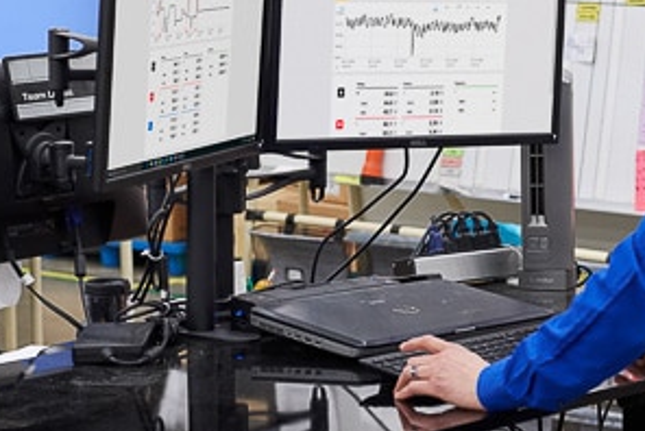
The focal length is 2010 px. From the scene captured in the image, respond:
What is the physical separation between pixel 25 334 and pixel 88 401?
8.22ft

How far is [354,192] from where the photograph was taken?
576 centimetres

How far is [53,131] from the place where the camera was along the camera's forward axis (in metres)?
2.86

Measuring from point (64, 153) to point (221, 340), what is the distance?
342 millimetres

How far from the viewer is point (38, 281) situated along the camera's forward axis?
15.0 feet

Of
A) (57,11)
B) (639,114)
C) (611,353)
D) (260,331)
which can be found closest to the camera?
(611,353)

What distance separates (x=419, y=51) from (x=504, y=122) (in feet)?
0.64

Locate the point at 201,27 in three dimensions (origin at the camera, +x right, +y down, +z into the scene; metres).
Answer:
(-0.16, -0.25, 2.65)

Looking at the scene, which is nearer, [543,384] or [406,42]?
[543,384]

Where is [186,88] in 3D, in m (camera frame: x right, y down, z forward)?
(-0.18, -0.17, 2.64)

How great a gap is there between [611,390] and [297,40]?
0.76m

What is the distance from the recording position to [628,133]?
542 cm

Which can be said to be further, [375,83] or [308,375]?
[375,83]

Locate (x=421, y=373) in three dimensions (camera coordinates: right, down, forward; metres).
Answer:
(0.12, 0.19, 2.45)

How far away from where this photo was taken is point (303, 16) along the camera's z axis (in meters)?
2.99

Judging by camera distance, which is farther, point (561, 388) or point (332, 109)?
point (332, 109)

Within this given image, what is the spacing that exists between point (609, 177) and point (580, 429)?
125cm

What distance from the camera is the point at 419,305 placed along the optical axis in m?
2.84

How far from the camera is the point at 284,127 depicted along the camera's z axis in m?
3.00

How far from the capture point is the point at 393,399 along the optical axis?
2458 mm

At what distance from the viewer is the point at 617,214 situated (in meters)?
5.62

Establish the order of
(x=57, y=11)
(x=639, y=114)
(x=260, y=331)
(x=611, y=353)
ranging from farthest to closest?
(x=639, y=114), (x=57, y=11), (x=260, y=331), (x=611, y=353)

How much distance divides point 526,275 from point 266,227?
8.97ft
